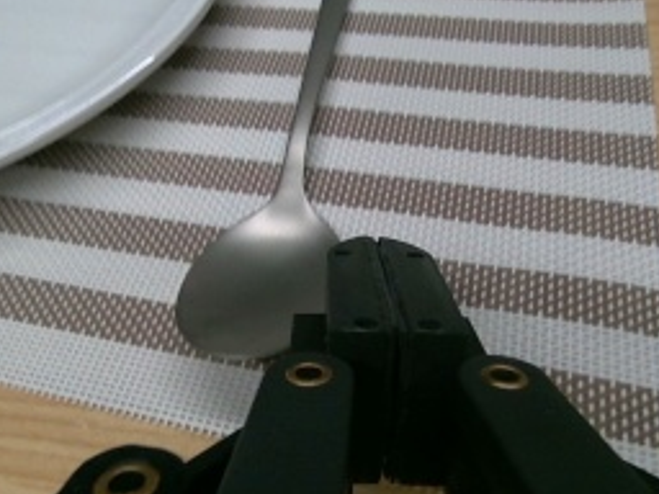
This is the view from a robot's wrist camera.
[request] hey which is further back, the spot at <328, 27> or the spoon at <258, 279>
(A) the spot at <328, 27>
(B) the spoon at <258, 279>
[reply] (A)
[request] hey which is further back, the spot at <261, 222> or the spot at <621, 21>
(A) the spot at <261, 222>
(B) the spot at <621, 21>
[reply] (B)
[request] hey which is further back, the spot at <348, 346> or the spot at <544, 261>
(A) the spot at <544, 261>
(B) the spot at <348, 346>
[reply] (A)
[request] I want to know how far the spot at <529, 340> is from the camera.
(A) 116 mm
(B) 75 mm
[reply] (A)
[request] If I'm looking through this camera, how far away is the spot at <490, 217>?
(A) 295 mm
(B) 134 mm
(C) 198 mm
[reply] (B)
